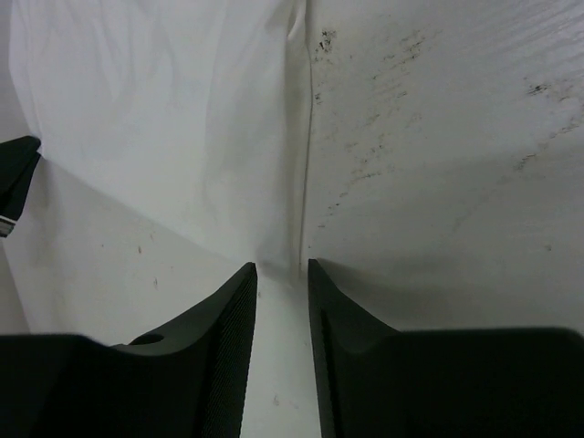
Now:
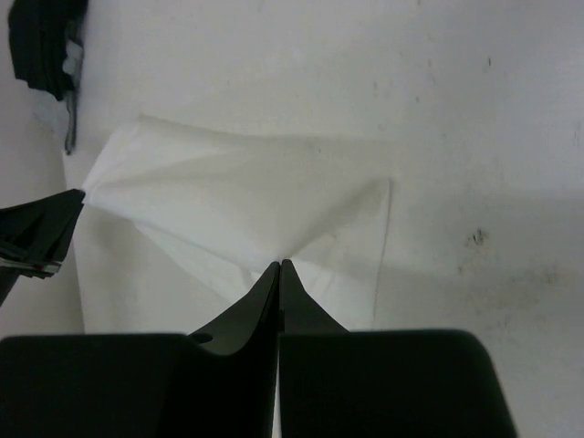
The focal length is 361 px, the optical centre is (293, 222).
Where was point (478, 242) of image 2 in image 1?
[326, 48]
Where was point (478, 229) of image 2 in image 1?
[324, 31]
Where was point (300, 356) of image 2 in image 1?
on the gripper
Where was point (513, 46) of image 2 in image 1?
out of view
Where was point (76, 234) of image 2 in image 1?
[7, 254]
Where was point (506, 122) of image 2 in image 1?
out of view
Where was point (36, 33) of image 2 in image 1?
out of view
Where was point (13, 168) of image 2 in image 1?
out of view
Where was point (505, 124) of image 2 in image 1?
out of view
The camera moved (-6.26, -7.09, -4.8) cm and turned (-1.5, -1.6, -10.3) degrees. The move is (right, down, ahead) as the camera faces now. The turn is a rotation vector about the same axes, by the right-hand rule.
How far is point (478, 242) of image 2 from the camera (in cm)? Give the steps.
In image 1: (326, 48)
Lens distortion: small
With the camera's turn undone = (326, 48) rotated by (1.5, 1.6, 10.3) degrees = (369, 45)
Disparity in y = 45 - 242 = -197 px
Pixels from centre = 45 - 222 = -177 px
Depth = (focal length · move down - pixels from centre · move ahead) / disparity = (361 · (-7.09) - (-177) · (-4.8)) / (-197) = (-2559.49 - 849.6) / (-197) = -3409.09 / (-197) = 17.3 cm
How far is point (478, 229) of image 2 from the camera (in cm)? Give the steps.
In image 1: (324, 31)
Lens distortion: small
With the camera's turn undone = (324, 31) rotated by (1.5, 1.6, 10.3) degrees = (370, 28)
Disparity in y = 28 - 229 = -201 px
Pixels from centre = 28 - 222 = -194 px
Depth = (focal length · move down - pixels from centre · move ahead) / disparity = (361 · (-7.09) - (-194) · (-4.8)) / (-201) = (-2559.49 - 931.2) / (-201) = -3490.69 / (-201) = 17.4 cm
